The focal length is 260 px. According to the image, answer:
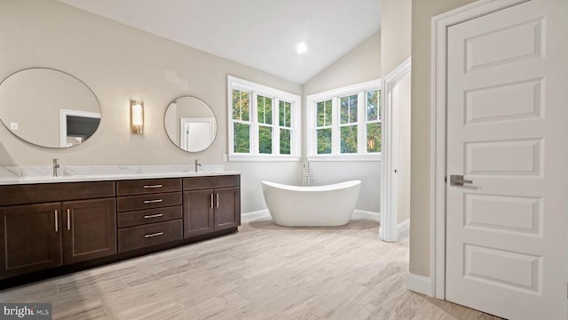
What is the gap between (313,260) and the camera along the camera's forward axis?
2.89m

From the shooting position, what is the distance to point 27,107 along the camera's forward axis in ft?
9.05

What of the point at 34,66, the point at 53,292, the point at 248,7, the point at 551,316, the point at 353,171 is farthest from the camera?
the point at 353,171

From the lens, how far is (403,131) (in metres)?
4.05

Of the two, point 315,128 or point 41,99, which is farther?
point 315,128

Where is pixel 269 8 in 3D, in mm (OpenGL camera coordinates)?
(-206, 2134, -3732)

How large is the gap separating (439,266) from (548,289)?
61cm

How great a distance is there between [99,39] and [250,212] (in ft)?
11.0

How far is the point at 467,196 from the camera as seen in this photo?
77.7 inches

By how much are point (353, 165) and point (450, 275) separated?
324 centimetres

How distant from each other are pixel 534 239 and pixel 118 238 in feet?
11.7

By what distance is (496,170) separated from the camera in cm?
184

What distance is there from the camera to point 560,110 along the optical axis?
1611 millimetres

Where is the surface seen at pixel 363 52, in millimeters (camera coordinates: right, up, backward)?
(1496, 2031, -4984)

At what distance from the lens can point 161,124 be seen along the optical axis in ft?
12.4

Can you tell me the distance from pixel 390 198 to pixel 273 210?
72.8 inches

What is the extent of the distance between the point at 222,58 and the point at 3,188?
10.6ft

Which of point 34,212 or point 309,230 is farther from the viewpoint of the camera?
point 309,230

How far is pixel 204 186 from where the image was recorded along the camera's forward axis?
3.62m

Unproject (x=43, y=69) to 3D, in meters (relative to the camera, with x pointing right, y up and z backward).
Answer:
(-2.58, 0.97, -2.84)

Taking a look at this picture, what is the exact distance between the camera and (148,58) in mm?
3633

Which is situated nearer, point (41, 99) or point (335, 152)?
point (41, 99)

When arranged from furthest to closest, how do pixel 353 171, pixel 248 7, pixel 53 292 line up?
1. pixel 353 171
2. pixel 248 7
3. pixel 53 292
